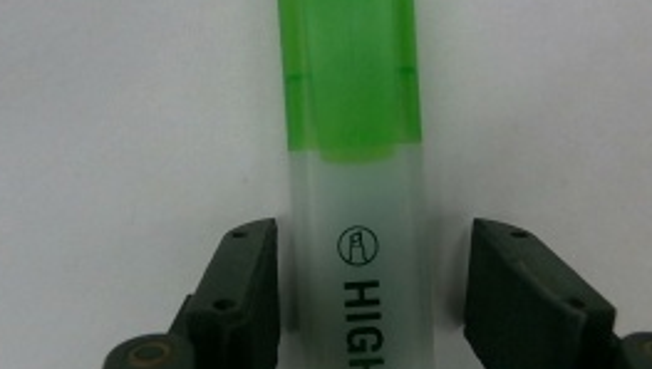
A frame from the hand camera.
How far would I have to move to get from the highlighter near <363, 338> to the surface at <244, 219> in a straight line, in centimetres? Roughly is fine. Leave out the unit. 4
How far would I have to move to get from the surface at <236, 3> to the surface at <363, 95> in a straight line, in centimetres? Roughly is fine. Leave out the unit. 4
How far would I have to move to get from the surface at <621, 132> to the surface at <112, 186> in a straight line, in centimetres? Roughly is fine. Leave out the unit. 11
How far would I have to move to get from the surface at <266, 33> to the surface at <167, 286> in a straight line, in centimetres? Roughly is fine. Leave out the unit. 6
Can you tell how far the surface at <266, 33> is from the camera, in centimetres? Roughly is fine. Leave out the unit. 11
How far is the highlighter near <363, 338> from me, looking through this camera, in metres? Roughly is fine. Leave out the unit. 0.09
